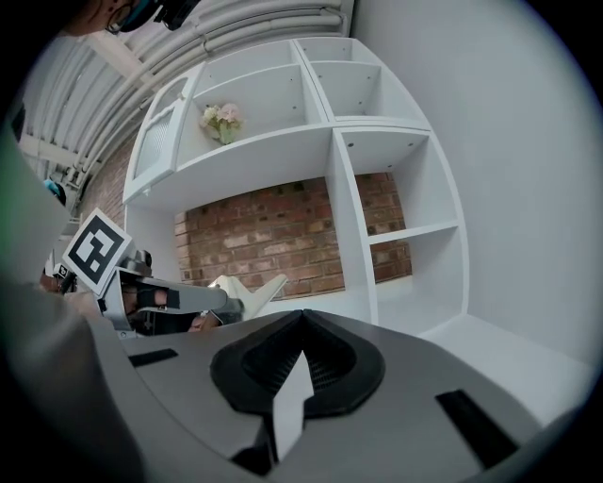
Which is farther out, the surface at <226, 257> or the surface at <354, 257>?

the surface at <226, 257>

Does the surface at <196, 227> sit beyond the 30 centimetres mark from the camera?

yes

Distance from camera to the surface at <310, 174>: does it exceed 40 centimetres?

yes

Please tell me the depth of the surface at <335, 110> as seen from the camera. A rough figure will do.

49 centimetres

